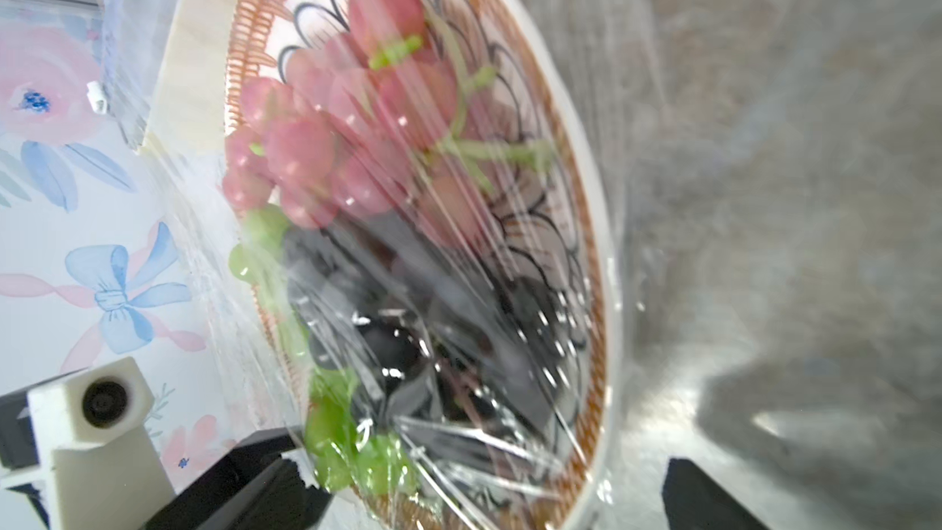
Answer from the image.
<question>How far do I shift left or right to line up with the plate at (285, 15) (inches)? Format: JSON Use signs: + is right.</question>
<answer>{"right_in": -3.5}</answer>
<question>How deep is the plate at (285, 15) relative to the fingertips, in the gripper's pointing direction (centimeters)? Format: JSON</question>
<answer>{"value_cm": 12.4}</answer>
